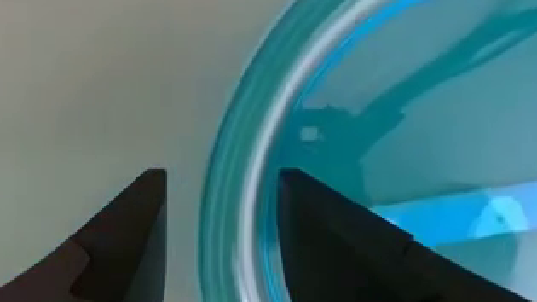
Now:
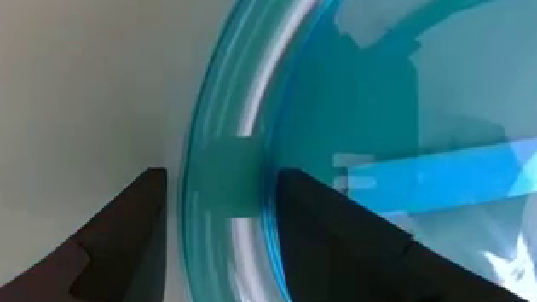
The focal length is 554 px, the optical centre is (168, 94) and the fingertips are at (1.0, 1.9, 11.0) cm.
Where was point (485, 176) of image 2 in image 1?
[449, 220]
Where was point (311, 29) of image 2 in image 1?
[302, 97]
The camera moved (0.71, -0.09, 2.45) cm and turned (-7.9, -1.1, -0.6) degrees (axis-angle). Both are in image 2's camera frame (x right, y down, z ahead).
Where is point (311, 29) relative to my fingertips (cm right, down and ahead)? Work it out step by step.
Same point in image 1: (302, 97)
Lens distortion: small
Without the rotation = (302, 97) rotated by (7.9, 1.1, 0.6) degrees = (315, 21)
Parallax in y = 21 - 29 = -8 px, too small to triangulate
Estimated depth ≈ 11.4 cm
Right of the camera = (x - centre x) × depth / focal length = (311 - 168) × 11.4 / 554 = 2.9 cm
Down from the camera = (y - centre y) × depth / focal length = (29 - 94) × 11.4 / 554 = -1.3 cm
From the fingertips = (right, down, depth) - fingertips = (2.9, -1.3, 11.4) - (1.0, 1.9, 11.0) = (1.9, -3.2, 0.4) cm
Between the fingers? no
